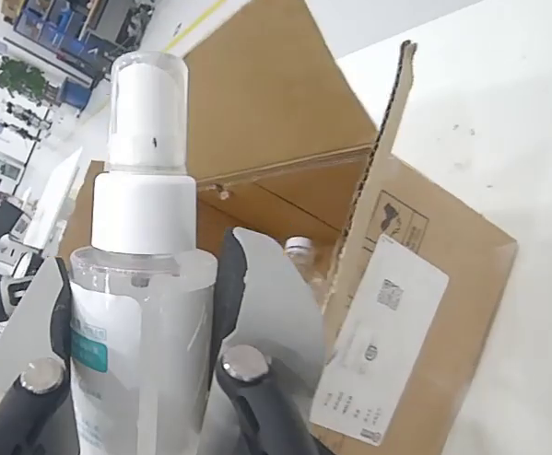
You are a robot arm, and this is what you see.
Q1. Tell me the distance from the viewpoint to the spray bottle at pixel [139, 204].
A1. 10.0 cm

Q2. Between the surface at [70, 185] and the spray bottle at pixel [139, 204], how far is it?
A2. 222.7 cm

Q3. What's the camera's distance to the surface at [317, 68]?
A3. 28.1 cm

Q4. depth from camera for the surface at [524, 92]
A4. 43.8 cm

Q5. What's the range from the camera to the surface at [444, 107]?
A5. 50.0 cm

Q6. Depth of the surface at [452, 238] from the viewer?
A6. 34.6 cm

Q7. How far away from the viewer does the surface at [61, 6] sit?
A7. 530.8 cm

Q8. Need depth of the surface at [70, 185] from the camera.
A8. 208.2 cm

